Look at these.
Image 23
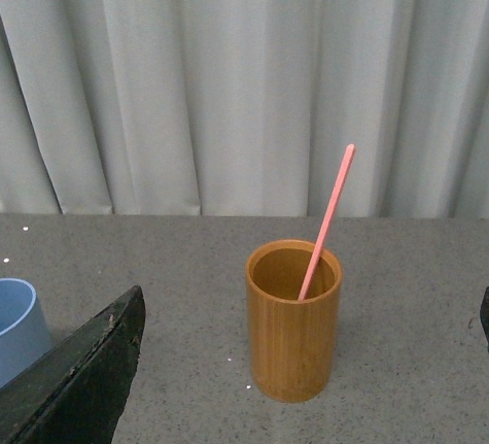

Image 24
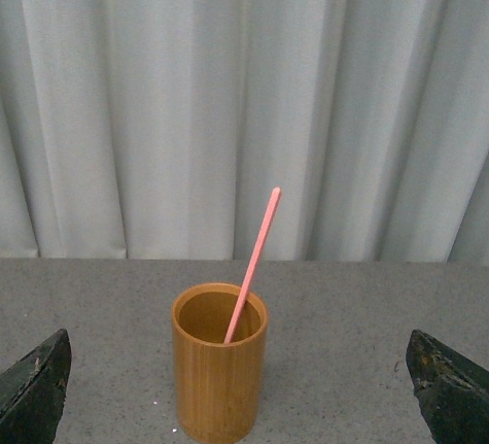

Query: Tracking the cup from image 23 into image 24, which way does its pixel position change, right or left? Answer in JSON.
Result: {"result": "left"}
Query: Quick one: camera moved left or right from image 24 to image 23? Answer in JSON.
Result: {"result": "left"}
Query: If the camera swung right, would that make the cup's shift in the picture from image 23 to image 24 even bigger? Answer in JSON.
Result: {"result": "yes"}
